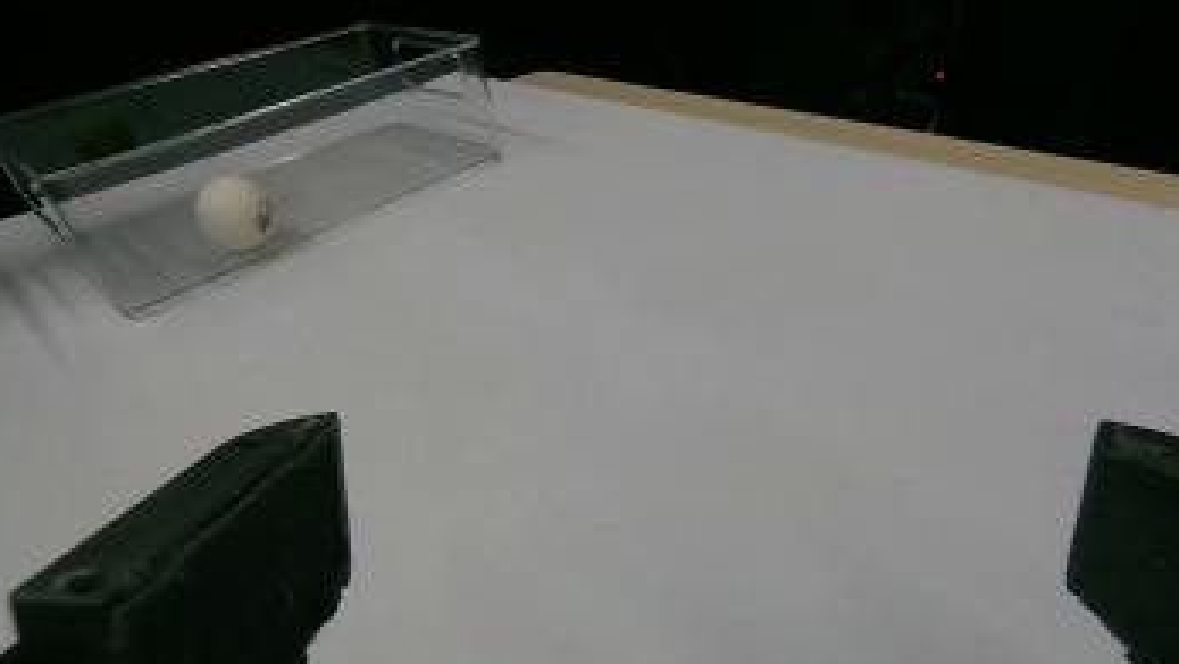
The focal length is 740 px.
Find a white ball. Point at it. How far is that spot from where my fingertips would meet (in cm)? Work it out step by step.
Where the fingertips would meet: at (691, 424), depth ≈ 11.2 cm
White ball: at (233, 202), depth ≈ 40.8 cm
Forward = object depth - fingertip depth = 40.8 - 11.2 = 29.6 cm
Right of the fingertips ≈ -23.0 cm
Down from the fingertips ≈ -10.5 cm
Distance = √(forward² + right² + down²) = √(29.6² + (-23.0)² + (-10.5)²) = 38.9 cm
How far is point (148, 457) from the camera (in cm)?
29.1
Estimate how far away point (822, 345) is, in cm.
30.2
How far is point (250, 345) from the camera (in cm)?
35.2
